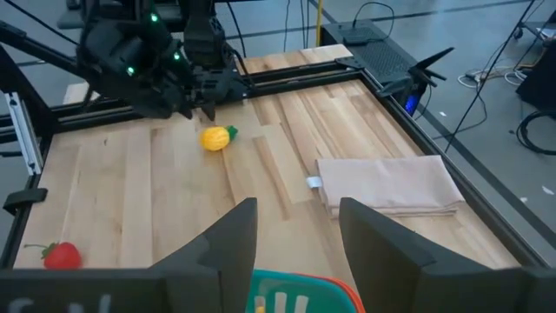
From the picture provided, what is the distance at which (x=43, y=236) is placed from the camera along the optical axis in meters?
0.441

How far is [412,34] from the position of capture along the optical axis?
8.981ft

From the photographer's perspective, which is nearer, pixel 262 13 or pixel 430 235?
pixel 430 235

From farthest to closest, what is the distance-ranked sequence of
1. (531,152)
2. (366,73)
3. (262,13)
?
(262,13)
(531,152)
(366,73)

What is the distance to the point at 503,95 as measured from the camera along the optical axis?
2.097 m

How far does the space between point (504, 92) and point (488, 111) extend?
327mm

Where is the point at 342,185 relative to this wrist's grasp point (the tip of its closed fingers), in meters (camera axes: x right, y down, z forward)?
(0.105, 0.029, 0.378)

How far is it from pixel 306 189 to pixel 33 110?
55.2cm

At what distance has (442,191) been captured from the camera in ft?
1.567

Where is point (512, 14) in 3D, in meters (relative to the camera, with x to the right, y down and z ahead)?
(2.581, -1.566, 3.032)

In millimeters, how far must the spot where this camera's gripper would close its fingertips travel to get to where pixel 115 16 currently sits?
342

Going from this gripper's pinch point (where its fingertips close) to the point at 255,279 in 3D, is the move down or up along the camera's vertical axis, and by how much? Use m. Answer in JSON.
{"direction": "down", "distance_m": 0.116}

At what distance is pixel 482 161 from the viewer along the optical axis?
1670 mm

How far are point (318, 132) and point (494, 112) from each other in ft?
6.630

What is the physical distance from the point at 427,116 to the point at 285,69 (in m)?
1.608

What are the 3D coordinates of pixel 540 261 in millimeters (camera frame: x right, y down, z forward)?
(383, 149, 403)

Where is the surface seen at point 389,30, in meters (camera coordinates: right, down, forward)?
(1.138, -1.275, 2.796)

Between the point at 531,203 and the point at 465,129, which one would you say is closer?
the point at 531,203

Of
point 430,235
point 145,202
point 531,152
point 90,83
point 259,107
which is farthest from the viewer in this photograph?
point 531,152

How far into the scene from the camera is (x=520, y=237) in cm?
42.6

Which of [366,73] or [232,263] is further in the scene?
[366,73]

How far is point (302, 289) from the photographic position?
12.38 inches

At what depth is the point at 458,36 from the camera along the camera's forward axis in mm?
2722

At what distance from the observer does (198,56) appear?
1.873ft

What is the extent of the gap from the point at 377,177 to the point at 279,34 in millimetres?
2465

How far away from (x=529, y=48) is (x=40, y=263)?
3.575 metres

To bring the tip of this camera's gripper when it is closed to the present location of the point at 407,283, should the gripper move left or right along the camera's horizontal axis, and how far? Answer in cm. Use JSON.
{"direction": "right", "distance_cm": 1.9}
